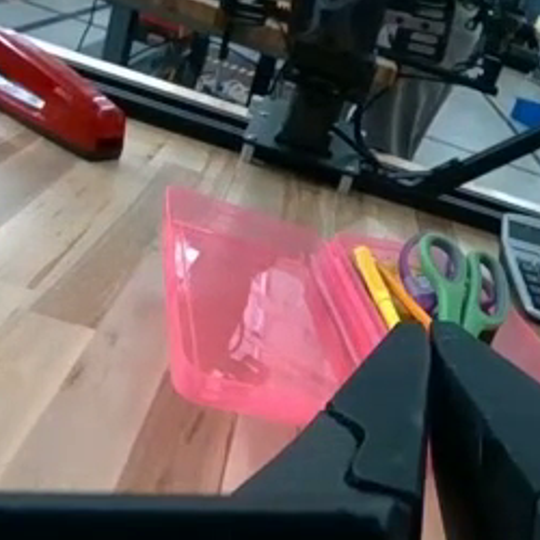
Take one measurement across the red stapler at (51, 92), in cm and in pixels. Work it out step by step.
Actual span: about 6.3 cm
Opposite edges: (29, 125), (70, 67)
Span in the image = sqrt((70 - 29)^2 + (125 - 67)^2) = 71 px
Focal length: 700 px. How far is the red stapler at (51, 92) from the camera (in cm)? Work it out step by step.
Distance from the camera = focal length * actual span / span in the image = 700 * 6.3 / 71 = 62.1 cm
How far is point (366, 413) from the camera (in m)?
0.073
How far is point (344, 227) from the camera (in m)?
0.657
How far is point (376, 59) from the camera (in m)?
0.716
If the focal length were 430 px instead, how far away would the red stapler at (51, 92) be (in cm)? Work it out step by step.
Distance from the camera = focal length * actual span / span in the image = 430 * 6.3 / 71 = 38.2 cm
